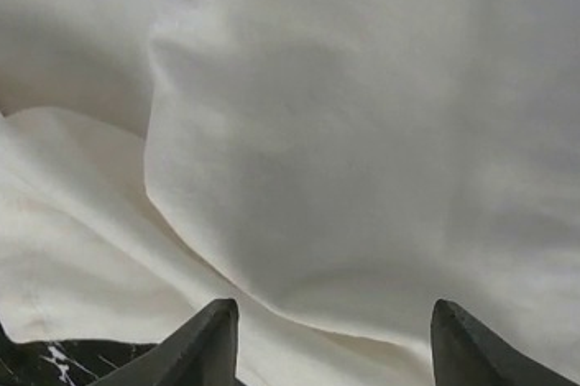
Query: Gripper aimed at the cloth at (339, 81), within 4cm? Answer yes or no.
Result: yes
Query: Along the viewing direction, how far away is the cloth? In centimetres, please. No need to be exact. Number only.
Result: 16
